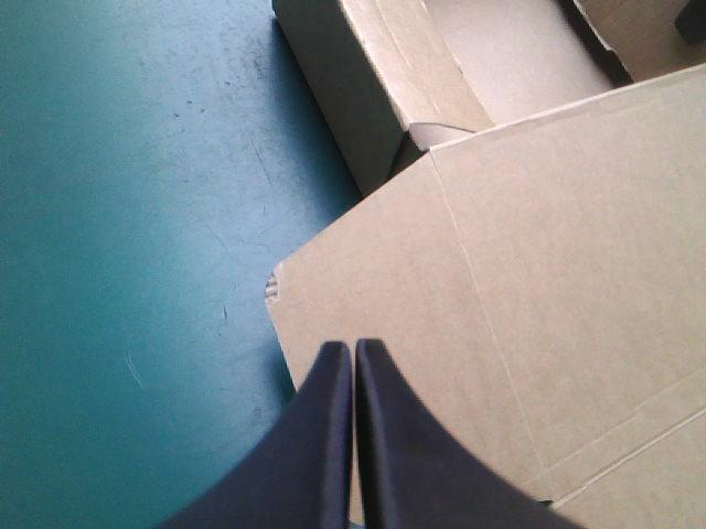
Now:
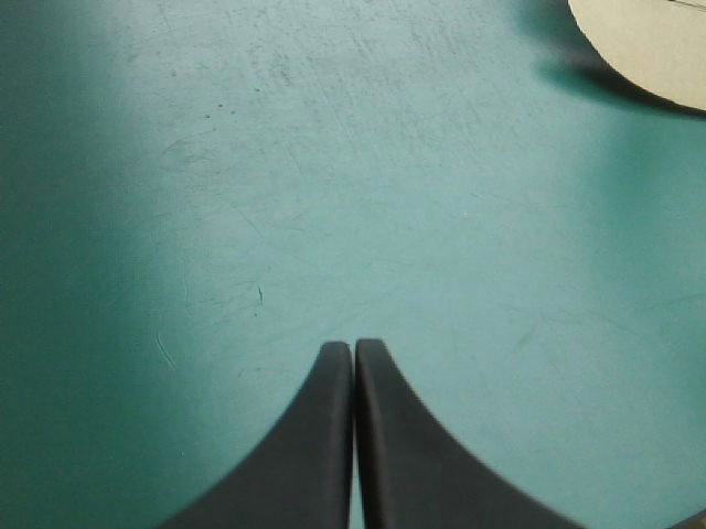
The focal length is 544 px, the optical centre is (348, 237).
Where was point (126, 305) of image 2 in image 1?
[97, 324]
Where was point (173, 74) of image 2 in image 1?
[141, 63]
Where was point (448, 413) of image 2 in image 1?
hidden
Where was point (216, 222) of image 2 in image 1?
[184, 236]
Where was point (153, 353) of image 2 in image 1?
[124, 372]
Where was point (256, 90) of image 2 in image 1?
[227, 85]
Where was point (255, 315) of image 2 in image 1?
[220, 335]
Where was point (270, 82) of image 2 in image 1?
[242, 74]
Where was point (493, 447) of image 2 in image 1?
hidden
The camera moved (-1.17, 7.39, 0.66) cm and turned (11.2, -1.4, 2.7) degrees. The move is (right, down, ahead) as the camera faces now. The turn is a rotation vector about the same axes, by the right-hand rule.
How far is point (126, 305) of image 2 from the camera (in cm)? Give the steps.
In image 1: (97, 324)
Lens distortion: small
With the camera's turn undone = (97, 324) rotated by (-11.2, 1.4, -2.7) degrees = (107, 449)
Disparity in y = 449 - 305 = 144 px
Pixels from centre = 449 - 237 = 212 px
Depth = (focal length * move down - pixels from centre * move ahead) / disparity = (544 * 7.39 - 212 * 0.66) / 144 = (4020.16 - 139.92) / 144 = 3880.24 / 144 = 26.9 cm
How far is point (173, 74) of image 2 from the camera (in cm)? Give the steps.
In image 1: (141, 63)
Lens distortion: small
With the camera's turn undone = (141, 63) rotated by (-11.2, 1.4, -2.7) degrees = (159, 185)
Disparity in y = 185 - 74 = 111 px
Pixels from centre = 185 - 237 = -52 px
Depth = (focal length * move down - pixels from centre * move ahead) / disparity = (544 * 7.39 - (-52) * 0.66) / 111 = (4020.16 - (-34.32)) / 111 = 4054.48 / 111 = 36.5 cm
